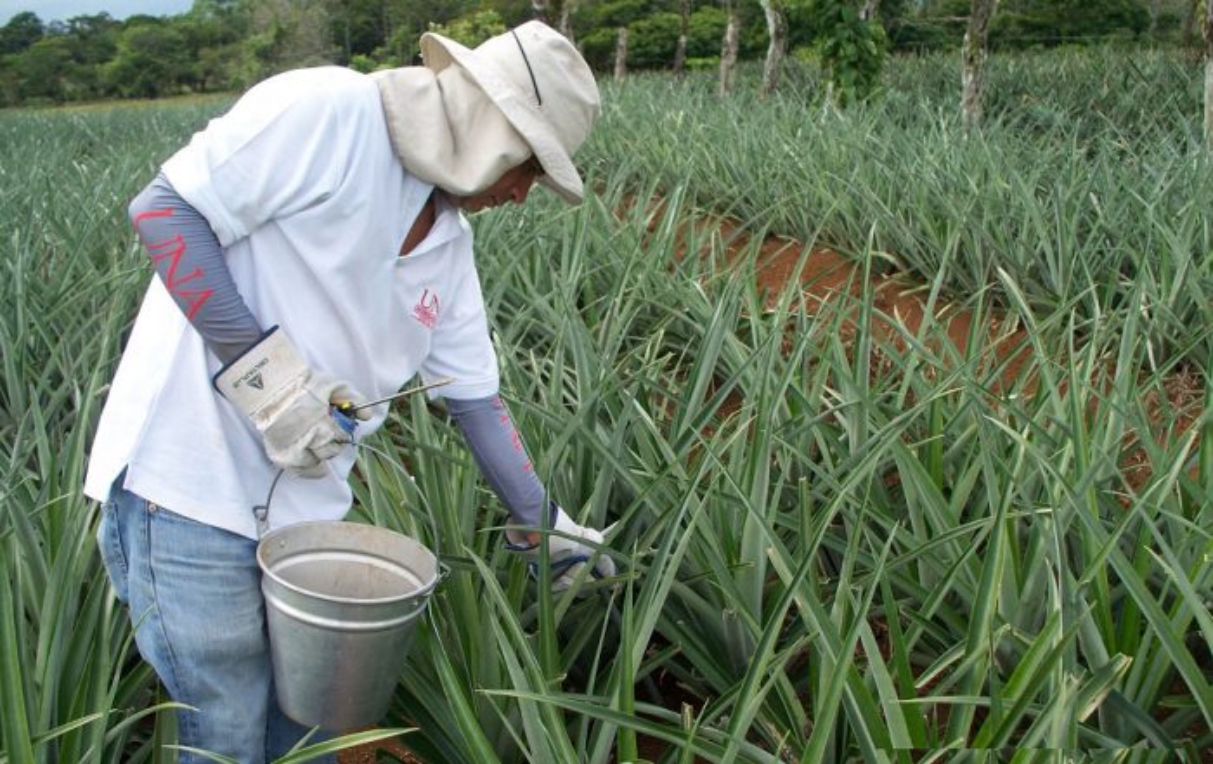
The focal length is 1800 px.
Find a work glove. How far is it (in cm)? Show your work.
Location: (290, 404)
Opposite edges: (245, 350), (333, 456)
Size in pixels = sqrt((333 - 245)^2 + (456 - 350)^2) = 138 px
Physical size: about 19.2 cm
Distance from the camera = focal length * physical size / size in pixels = 1800 * 19.2 / 138 = 250.4 cm
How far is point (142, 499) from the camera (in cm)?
257.6
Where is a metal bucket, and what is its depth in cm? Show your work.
Location: (342, 617)
Opposite edges: (328, 730), (352, 524)
Size in pixels = sqrt((352 - 328)^2 + (730 - 524)^2) = 207 px
Physical size: about 29.7 cm
Distance from the camera = focal length * physical size / size in pixels = 1800 * 29.7 / 207 = 258.3 cm
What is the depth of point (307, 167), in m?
2.517
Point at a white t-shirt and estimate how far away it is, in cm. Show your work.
Location: (304, 283)
Opposite edges: (186, 515), (376, 89)
Size in pixels = sqrt((376 - 186)^2 + (515 - 89)^2) = 466 px
Physical size: about 67.1 cm
Distance from the camera = focal length * physical size / size in pixels = 1800 * 67.1 / 466 = 259.2 cm
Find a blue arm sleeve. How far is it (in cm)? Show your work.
Location: (193, 269)
Opposite edges: (146, 187), (241, 350)
Size in pixels = sqrt((241 - 146)^2 + (350 - 187)^2) = 189 px
Physical size: about 26.2 cm
Distance from the camera = focal length * physical size / size in pixels = 1800 * 26.2 / 189 = 249.5 cm
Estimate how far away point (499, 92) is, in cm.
256.1
